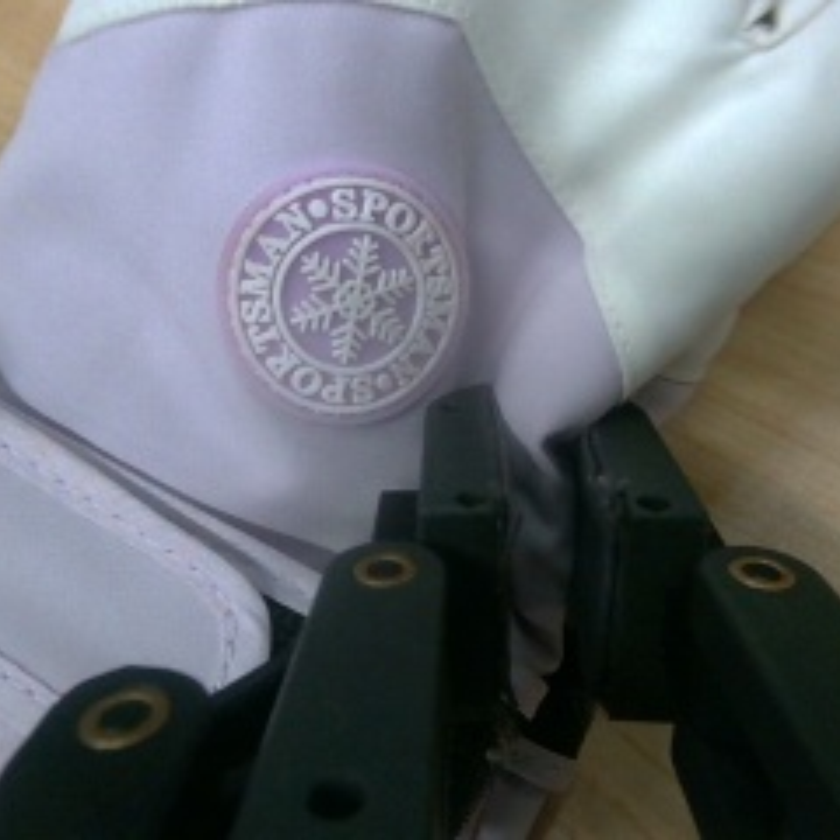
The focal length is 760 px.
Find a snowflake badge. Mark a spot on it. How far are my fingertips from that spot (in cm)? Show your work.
Where the fingertips would meet: at (514, 463), depth ≈ 11.2 cm
Snowflake badge: at (348, 295), depth ≈ 8.9 cm
Ahead = object depth - fingertip depth = 8.9 - 11.2 = -2.3 cm
Right of the fingertips ≈ -2.1 cm
Down from the fingertips ≈ -2.1 cm
Distance = √(ahead² + right² + down²) = √((-2.3)² + (-2.1)² + (-2.1)²) = 3.8 cm
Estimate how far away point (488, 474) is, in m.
0.081
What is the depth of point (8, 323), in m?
0.098
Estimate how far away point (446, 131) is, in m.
0.088
